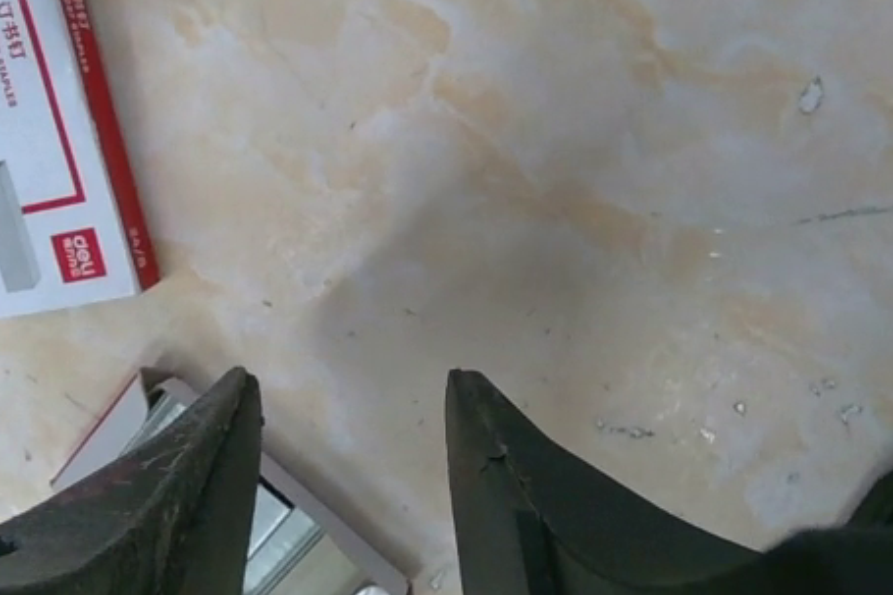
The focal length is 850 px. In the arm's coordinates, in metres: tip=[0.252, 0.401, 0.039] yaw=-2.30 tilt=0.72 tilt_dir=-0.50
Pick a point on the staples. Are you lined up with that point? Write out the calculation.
Staples: pixel (271, 525)
Spot straight below the gripper: (381, 353)
Offset right in the image ≈ -0.022 m
Offset up in the image ≈ -0.036 m
Image right, in the arm's axes = (cos(yaw), sin(yaw)) = (cos(-2.30), sin(-2.30)) = (-0.666, -0.746)
Image up, in the arm's axes = (-sin(yaw), cos(yaw)) = (0.746, -0.666)
Move = offset right × image right + offset up × image up = -0.022 × (-0.666, -0.746) + (-0.036) × (0.746, -0.666) = (-0.012, 0.040) m
Goal = tip + move = (0.252, 0.401) + (-0.012, 0.040) = (0.240, 0.441) m
Distance to move = √((-0.012)² + 0.040²) = 0.042 m
Lined up (within 0.02 m)? 0.042 ≥ 0.02, so no
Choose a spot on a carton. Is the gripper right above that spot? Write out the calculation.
Carton: pixel (18, 128)
Spot straight below the gripper: (381, 353)
Offset right in the image ≈ -0.069 m
Offset up in the image ≈ 0.044 m
Image right, in the arm's axes = (cos(yaw), sin(yaw)) = (cos(-2.30), sin(-2.30)) = (-0.666, -0.746)
Image up, in the arm's axes = (-sin(yaw), cos(yaw)) = (0.746, -0.666)
Move = offset right × image right + offset up × image up = -0.069 × (-0.666, -0.746) + 0.044 × (0.746, -0.666) = (0.079, 0.022) m
Goal = tip + move = (0.252, 0.401) + (0.079, 0.022) = (0.331, 0.423) m
Distance to move = √(0.079² + 0.022²) = 0.082 m
Lined up (within 0.02 m)? 0.082 ≥ 0.02, so no
